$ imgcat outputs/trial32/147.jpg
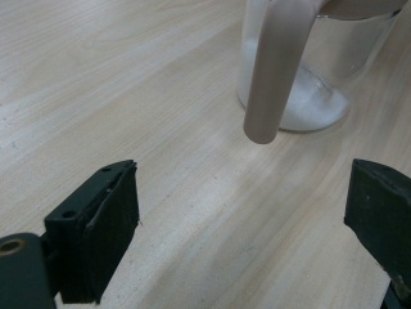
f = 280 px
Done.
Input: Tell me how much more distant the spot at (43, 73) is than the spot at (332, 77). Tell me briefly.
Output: 6.4cm behind.
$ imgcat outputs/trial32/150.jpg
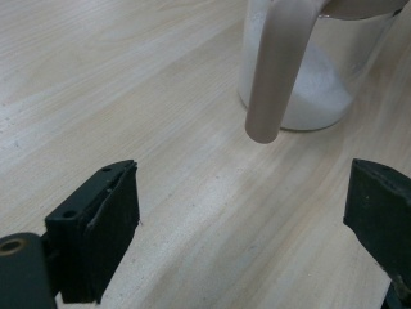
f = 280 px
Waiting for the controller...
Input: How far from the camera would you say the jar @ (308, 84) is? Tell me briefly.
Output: The jar @ (308, 84) sits about 15.0cm away.
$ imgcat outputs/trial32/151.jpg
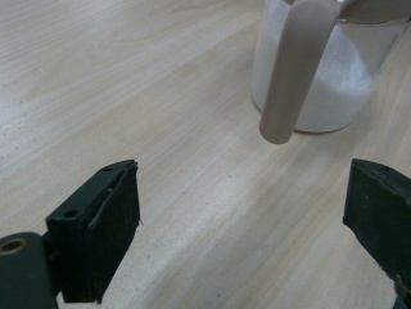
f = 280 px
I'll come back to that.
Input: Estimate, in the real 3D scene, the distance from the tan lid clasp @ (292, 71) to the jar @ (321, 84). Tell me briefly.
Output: About 4.6cm.
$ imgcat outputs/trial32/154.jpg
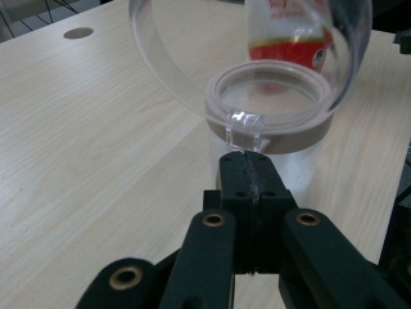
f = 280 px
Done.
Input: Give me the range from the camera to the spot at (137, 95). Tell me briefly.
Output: Roughly 33.8cm.
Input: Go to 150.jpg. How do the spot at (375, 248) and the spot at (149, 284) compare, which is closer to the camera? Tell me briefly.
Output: The closer one is the spot at (375, 248).
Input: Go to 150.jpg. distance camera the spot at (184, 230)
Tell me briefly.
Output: Approximately 14.1cm.
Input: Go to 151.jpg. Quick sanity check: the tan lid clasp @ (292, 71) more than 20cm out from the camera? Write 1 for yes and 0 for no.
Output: 0
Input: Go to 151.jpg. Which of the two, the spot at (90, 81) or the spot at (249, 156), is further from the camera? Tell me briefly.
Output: The spot at (90, 81) is further.
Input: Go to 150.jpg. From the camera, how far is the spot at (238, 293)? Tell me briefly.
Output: About 12.2cm from the camera.
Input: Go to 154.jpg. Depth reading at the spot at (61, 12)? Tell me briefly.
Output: The spot at (61, 12) sits about 122.6cm away.
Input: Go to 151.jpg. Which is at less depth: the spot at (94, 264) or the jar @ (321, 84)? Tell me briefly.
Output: The spot at (94, 264).
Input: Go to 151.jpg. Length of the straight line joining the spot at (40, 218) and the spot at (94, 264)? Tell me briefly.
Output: 10.1cm
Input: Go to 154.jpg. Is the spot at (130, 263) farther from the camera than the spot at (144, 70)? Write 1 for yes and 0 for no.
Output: 0
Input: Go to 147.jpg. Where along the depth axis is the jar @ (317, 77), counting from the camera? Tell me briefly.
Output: 14.7cm, roughly.
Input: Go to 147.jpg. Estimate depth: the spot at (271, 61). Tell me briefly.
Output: Somewhere near 10.9cm.
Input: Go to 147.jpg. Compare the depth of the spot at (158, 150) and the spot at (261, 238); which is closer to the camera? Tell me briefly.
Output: It looks like the spot at (261, 238) is nearer.
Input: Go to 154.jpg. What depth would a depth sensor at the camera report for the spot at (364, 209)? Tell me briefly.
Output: That's 21.1cm.
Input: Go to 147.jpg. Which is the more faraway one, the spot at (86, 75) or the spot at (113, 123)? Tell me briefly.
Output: My answer is the spot at (86, 75).
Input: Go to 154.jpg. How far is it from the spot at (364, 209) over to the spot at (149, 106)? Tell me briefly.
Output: About 23.8cm.
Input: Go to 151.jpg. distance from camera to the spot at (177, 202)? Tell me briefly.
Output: Looks like 15.2cm.
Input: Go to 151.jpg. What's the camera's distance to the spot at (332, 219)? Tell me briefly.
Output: Its depth is about 14.5cm.
